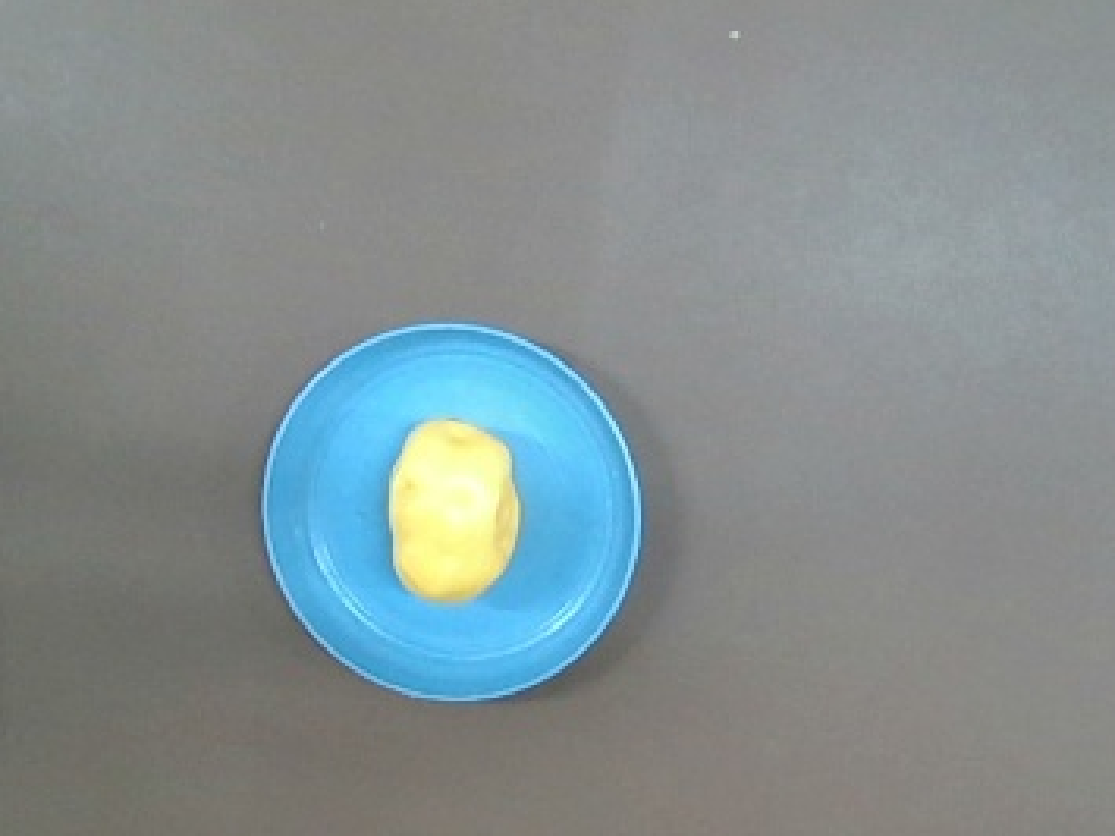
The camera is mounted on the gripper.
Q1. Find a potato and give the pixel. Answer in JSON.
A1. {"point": [450, 513]}

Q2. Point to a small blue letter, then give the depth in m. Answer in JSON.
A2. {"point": null, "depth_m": null}

